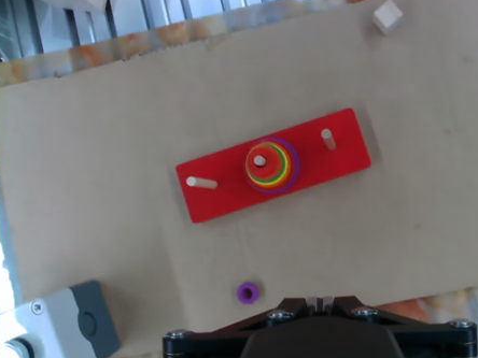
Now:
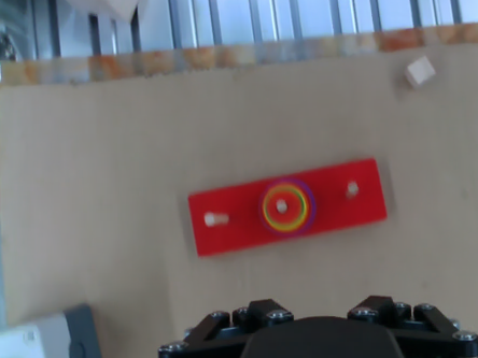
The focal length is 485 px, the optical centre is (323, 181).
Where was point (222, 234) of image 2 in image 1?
[212, 200]
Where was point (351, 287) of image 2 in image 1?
[344, 238]
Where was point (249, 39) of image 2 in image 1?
[218, 9]
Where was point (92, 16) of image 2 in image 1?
[67, 11]
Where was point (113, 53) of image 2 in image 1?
[91, 42]
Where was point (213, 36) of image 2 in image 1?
[183, 11]
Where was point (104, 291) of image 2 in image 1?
[110, 268]
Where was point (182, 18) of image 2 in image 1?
out of view
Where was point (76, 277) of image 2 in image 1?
[83, 258]
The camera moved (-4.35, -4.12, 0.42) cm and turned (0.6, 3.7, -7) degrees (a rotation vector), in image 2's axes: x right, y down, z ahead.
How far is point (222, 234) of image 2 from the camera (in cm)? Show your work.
In image 1: (212, 200)
Lens distortion: small
Corrected for the turn = (212, 200) rotated by (-0.6, -3.7, 7) degrees = (177, 190)
Shift in x = 177 − 222 = -45 px
Pixels from centre = 177 − 323 = -146 px
Depth = (focal length × move right − pixels from centre × move ahead) ÷ shift = (485 × (-4.35) − (-146) × 0.42) ÷ (-45) = (-2109.75 − (-61.32)) ÷ (-45) = -2048.43 ÷ (-45) = 45.5 cm
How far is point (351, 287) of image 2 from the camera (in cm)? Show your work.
In image 1: (344, 238)
Lens distortion: small
Corrected for the turn = (344, 238) rotated by (-0.6, -3.7, 7) degrees = (305, 243)
Shift in x = 305 − 351 = -46 px
Pixels from centre = 305 − 323 = -18 px
Depth = (focal length × move right − pixels from centre × move ahead) ÷ shift = (485 × (-4.35) − (-18) × 0.42) ÷ (-46) = (-2109.75 − (-7.56)) ÷ (-46) = -2102.19 ÷ (-46) = 45.7 cm
